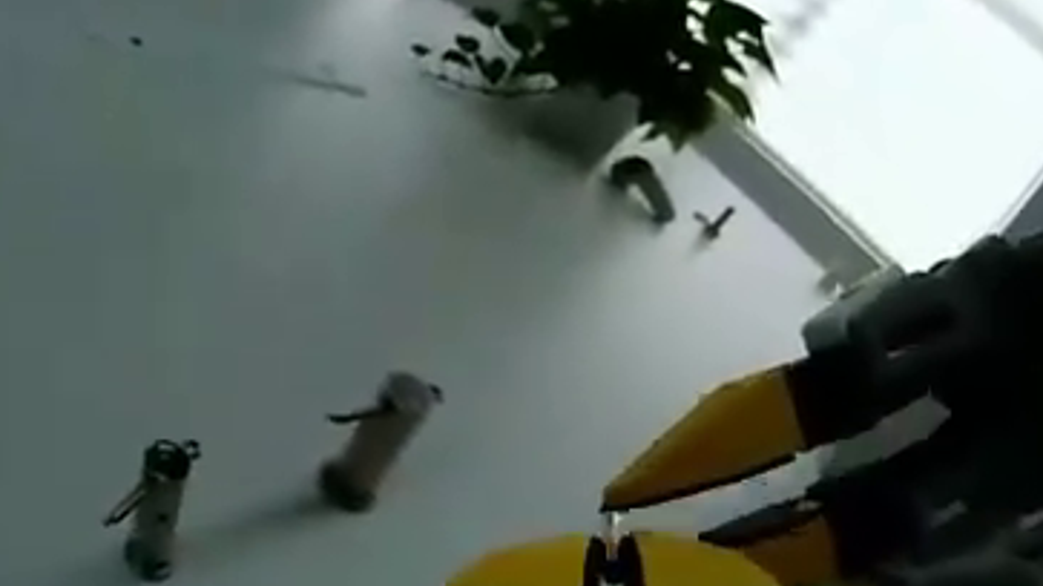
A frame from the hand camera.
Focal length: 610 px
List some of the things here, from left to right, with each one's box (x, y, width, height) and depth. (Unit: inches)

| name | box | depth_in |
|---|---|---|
| small metal cylinder | [106, 440, 92, 140] | 4.8 |
| small metal cylinder | [319, 371, 123, 140] | 8.5 |
| small metal cylinder | [606, 155, 69, 72] | 36.2 |

